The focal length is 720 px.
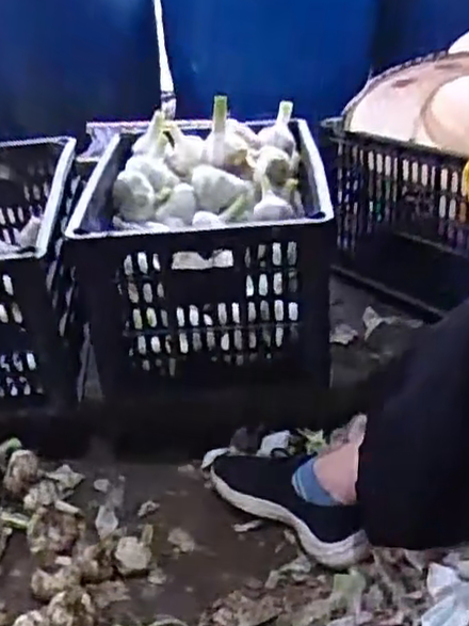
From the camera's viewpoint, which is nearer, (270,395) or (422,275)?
(270,395)

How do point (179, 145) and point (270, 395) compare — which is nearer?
point (270, 395)

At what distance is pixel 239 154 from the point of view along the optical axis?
3.502 feet

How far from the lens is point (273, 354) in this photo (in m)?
0.91

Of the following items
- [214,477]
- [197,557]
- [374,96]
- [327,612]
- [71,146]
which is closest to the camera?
[327,612]

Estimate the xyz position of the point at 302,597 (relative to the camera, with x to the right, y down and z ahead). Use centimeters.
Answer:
(7.4, 30.8, 74.5)

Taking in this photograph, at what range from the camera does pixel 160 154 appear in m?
1.11

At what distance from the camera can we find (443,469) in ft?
2.19

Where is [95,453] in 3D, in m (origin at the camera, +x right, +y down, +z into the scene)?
(-0.198, 0.200, 1.011)

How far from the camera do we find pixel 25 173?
3.969 feet

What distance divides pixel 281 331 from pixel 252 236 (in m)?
0.13

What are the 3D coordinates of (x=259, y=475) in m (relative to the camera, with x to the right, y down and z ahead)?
(0.032, 0.205, 0.893)

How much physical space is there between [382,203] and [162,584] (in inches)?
25.96

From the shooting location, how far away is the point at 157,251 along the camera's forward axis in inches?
32.83

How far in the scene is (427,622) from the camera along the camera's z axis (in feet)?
2.18

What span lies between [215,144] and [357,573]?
2.024 ft

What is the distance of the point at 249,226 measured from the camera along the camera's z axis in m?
0.82

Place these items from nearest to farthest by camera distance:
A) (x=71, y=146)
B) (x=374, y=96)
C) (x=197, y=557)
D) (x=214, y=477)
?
(x=197, y=557)
(x=214, y=477)
(x=374, y=96)
(x=71, y=146)

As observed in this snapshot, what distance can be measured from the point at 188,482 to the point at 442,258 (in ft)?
1.56

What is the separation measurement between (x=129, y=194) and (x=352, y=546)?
21.56 inches

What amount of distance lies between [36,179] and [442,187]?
63.0cm

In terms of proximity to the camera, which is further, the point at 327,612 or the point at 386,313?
the point at 386,313

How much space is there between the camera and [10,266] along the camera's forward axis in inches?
33.24
